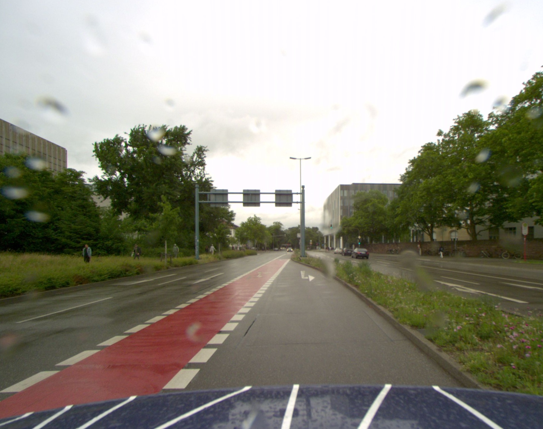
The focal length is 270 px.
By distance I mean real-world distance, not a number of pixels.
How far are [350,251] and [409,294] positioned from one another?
40.3 m

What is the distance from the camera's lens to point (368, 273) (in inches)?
441

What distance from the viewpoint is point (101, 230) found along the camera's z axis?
90.9 ft

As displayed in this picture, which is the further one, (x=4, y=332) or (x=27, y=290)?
(x=27, y=290)

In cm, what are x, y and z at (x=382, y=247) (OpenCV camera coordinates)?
(2394, 698, 5560)

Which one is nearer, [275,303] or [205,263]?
[275,303]

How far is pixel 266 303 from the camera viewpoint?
26.3 ft

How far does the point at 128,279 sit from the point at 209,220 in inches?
1459

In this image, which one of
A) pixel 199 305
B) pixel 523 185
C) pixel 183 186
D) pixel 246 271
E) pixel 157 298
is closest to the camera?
pixel 199 305

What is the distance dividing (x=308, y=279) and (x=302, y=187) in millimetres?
16077

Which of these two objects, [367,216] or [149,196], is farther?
[367,216]

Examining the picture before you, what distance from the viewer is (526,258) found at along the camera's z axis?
1014 inches

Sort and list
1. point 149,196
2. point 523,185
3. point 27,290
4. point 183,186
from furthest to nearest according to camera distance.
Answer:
point 183,186, point 149,196, point 523,185, point 27,290

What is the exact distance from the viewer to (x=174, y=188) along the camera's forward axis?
3642 cm

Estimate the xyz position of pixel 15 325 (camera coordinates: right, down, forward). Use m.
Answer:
(-6.02, 2.67, 6.77)

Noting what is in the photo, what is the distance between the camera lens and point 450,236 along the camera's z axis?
5623 cm

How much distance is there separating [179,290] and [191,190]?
2856 centimetres

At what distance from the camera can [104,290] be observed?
1199 centimetres

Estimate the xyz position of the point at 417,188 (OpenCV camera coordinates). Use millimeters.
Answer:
(18478, -3323, 33287)

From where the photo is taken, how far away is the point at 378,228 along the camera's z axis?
2431 inches

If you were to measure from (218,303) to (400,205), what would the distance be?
115ft

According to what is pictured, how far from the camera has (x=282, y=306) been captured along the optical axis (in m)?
7.50

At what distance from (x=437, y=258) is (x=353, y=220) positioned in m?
31.1
